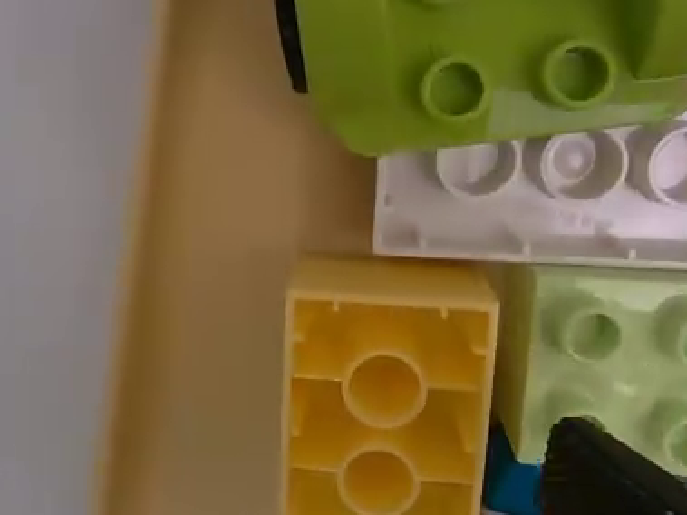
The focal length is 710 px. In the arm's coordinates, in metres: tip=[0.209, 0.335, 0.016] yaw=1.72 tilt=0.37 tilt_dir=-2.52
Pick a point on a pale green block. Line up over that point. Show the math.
Pale green block: pixel (631, 370)
Where the gripper would land: (291, 393)
Offset right in the picture ≈ 0.056 m
Offset up in the picture ≈ 0.004 m
Picture right, in the arm's axes = (cos(yaw), sin(yaw)) = (cos(1.72), sin(1.72)) = (-0.149, 0.989)
Picture up, in the arm's axes = (-sin(yaw), cos(yaw)) = (-0.989, -0.149)
Move = offset right · picture right + offset up · picture up = 0.056 · (-0.149, 0.989) + 0.004 · (-0.989, -0.149) = (-0.012, 0.055) m
New position = tip + move = (0.209, 0.335) + (-0.012, 0.055) = (0.197, 0.390) m
Distance to move = √((-0.012)² + 0.055²) = 0.056 m
Lined up before moving (within 0.02 m)? 0.056 ≥ 0.02, so no
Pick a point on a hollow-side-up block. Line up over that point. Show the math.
Hollow-side-up block: pixel (383, 417)
Where the gripper would land: (291, 393)
Offset right in the picture ≈ 0.016 m
Offset up in the picture ≈ -0.004 m
Picture right, in the arm's axes = (cos(yaw), sin(yaw)) = (cos(1.72), sin(1.72)) = (-0.149, 0.989)
Picture up, in the arm's axes = (-sin(yaw), cos(yaw)) = (-0.989, -0.149)
Move = offset right · picture right + offset up · picture up = 0.016 · (-0.149, 0.989) + (-0.004) · (-0.989, -0.149) = (0.002, 0.016) m
New position = tip + move = (0.209, 0.335) + (0.002, 0.016) = (0.211, 0.351) m
Distance to move = √(0.002² + 0.016²) = 0.016 m
Lined up before moving (within 0.02 m)? 0.016 < 0.02, so yes
